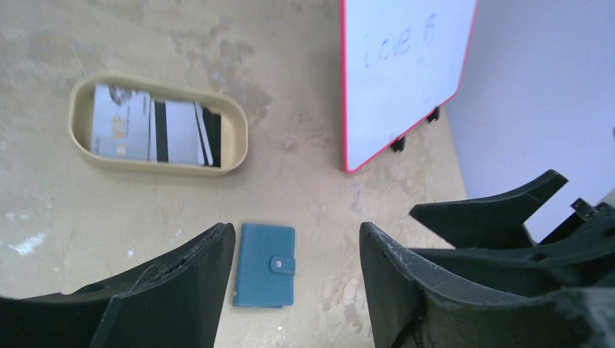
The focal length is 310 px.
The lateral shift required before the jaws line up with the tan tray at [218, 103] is 12.1 centimetres left.
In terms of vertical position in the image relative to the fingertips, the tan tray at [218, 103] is further up.
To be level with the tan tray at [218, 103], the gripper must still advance 28.3 centimetres.
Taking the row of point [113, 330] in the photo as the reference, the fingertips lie above it.
